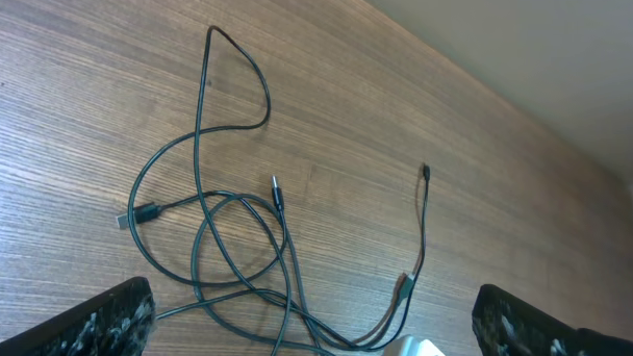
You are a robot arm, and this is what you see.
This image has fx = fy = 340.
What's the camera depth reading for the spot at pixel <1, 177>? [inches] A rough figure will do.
9
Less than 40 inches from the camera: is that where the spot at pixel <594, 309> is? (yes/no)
Yes.
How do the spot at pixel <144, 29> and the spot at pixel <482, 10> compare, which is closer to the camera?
spot at pixel <144, 29>
